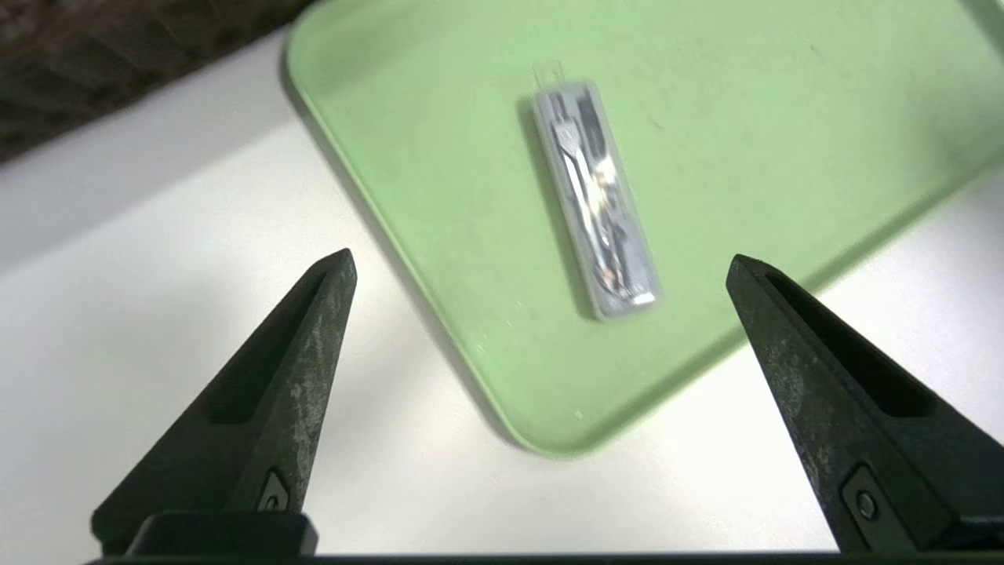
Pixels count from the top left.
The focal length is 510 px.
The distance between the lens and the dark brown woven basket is 199 millimeters.
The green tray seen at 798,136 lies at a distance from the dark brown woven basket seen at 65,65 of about 354 millimeters.
